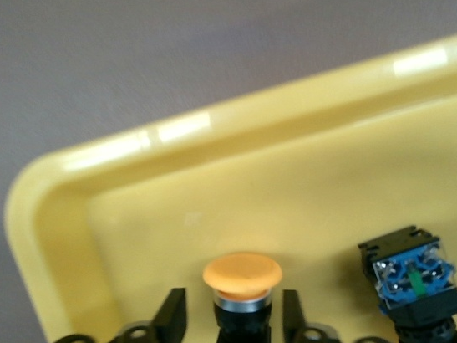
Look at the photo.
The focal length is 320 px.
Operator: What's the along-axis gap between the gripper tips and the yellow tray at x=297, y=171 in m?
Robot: about 0.015 m
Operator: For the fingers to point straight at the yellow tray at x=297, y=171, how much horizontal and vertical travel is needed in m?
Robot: right: 0.032 m and up: 0.068 m
